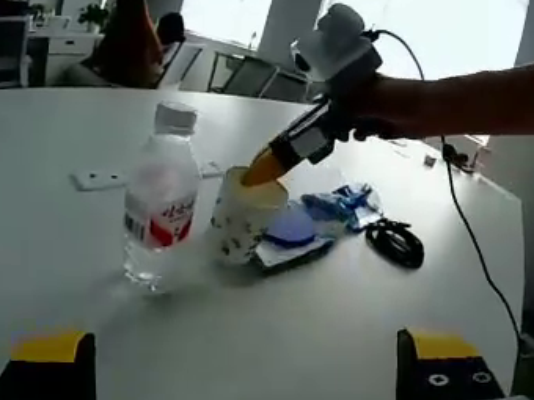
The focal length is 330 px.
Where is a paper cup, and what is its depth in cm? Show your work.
Pixel: (245, 212)
Edges: (215, 205), (264, 230)
Size in pixels = sqrt((264 - 215)**2 + (230 - 205)**2) = 55 px
Real size ~ 5.3 cm
Distance from the camera = focal length * real size / size in pixels = 330 * 5.3 / 55 = 31.8 cm
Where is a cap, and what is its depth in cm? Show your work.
Pixel: (176, 118)
Edges: (156, 117), (197, 117)
Size in pixels = 197 - 156 = 41 px
Real size ~ 3.1 cm
Distance from the camera = focal length * real size / size in pixels = 330 * 3.1 / 41 = 25.0 cm
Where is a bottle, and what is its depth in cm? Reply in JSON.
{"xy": [162, 189], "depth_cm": 25.2}
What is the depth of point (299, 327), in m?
0.313
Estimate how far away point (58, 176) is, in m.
0.436
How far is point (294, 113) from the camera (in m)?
1.350
